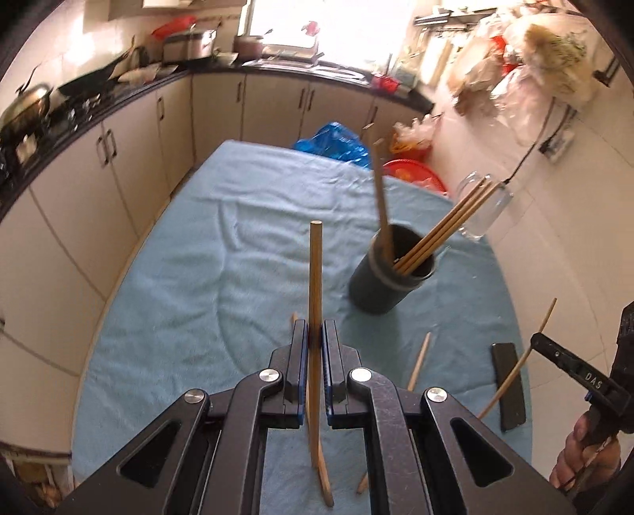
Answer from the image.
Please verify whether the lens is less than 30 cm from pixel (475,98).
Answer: No
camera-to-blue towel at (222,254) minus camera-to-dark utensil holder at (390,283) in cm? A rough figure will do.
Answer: By about 7 cm.
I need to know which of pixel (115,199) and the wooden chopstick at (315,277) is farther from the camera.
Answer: It's pixel (115,199).
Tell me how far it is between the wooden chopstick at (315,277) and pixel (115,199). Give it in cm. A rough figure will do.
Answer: I'd say 113 cm.
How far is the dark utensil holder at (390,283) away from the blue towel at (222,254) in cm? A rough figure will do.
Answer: My estimate is 22 cm.
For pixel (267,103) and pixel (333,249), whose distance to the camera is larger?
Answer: It's pixel (267,103).
